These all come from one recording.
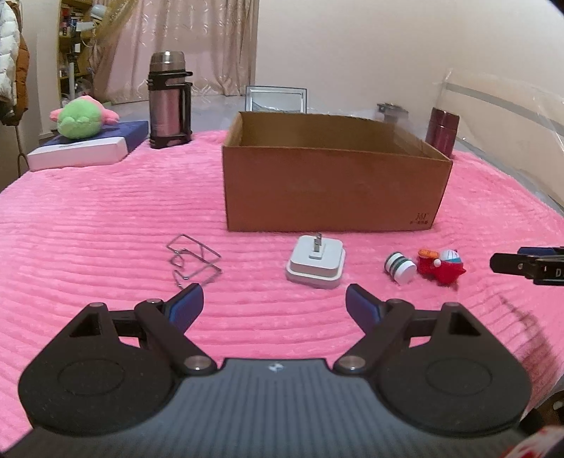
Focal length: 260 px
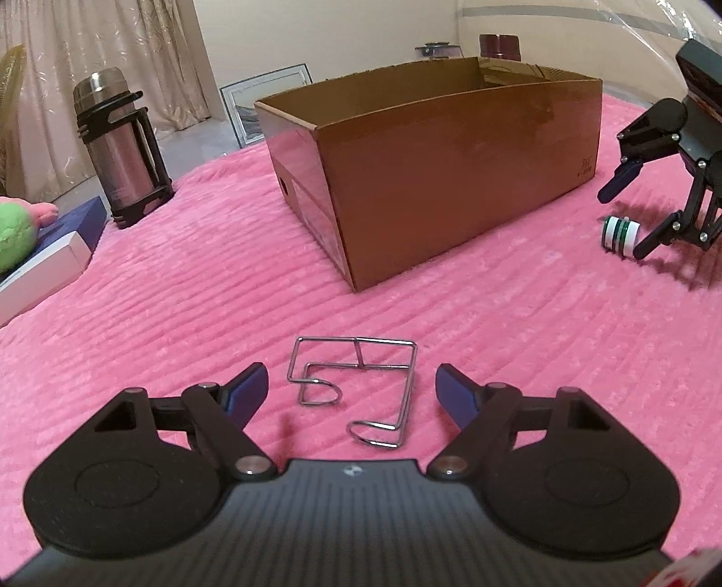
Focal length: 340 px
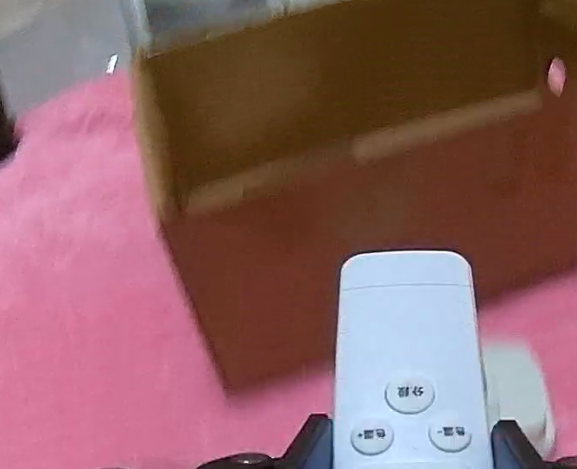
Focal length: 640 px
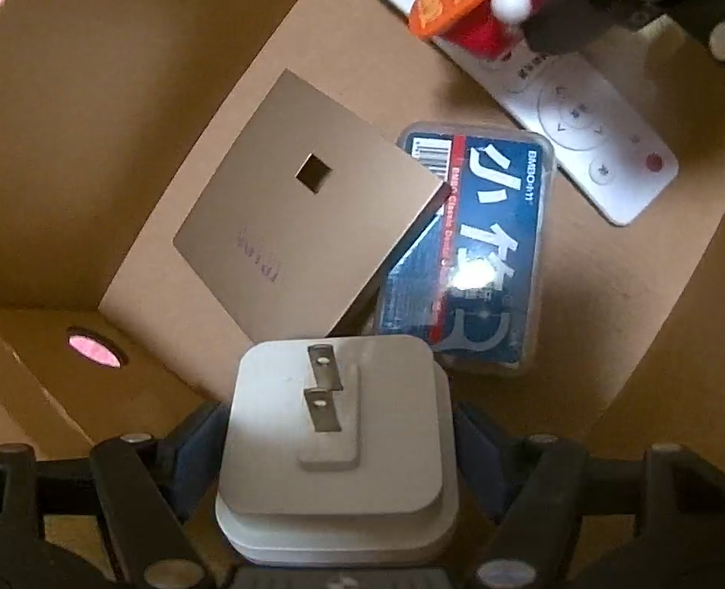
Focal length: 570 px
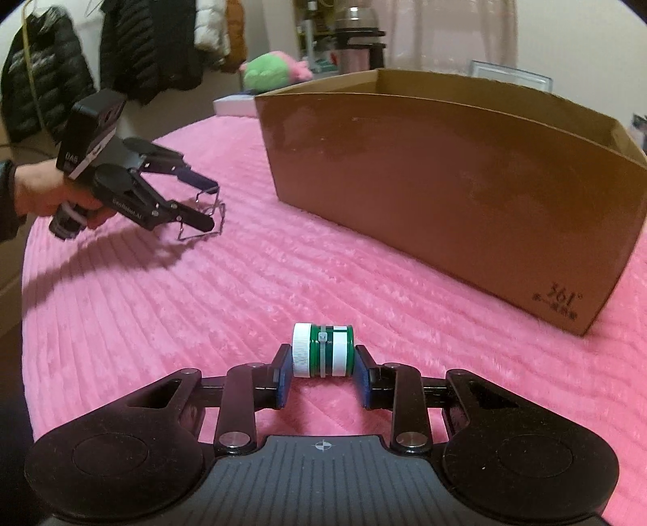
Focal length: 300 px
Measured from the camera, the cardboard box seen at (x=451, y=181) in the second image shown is 0.23 m away.
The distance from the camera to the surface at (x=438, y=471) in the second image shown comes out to 0.06 m.
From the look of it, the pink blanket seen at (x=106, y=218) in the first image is 0.37 m from the camera.
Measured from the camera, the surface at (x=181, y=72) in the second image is 1.38 m away.
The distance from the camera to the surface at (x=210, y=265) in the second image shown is 0.32 m.
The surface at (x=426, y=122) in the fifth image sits 0.15 m from the camera.
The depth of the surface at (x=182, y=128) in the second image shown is 1.58 m.
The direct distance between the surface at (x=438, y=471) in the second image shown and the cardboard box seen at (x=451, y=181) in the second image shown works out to 0.21 m.
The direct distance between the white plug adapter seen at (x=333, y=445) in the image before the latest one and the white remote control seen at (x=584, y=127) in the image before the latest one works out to 0.15 m.
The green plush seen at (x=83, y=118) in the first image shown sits 0.55 m from the camera.
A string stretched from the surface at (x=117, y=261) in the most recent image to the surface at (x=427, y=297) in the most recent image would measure 0.31 m.
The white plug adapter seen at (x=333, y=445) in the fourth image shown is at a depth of 0.13 m.
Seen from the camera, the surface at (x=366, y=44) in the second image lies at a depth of 1.18 m.
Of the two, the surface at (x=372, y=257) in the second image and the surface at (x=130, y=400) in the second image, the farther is the surface at (x=372, y=257) in the second image.
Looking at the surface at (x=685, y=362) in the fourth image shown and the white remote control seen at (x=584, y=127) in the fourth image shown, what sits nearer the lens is the surface at (x=685, y=362) in the fourth image shown.
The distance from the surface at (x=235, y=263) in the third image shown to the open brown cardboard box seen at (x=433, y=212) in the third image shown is 0.10 m.
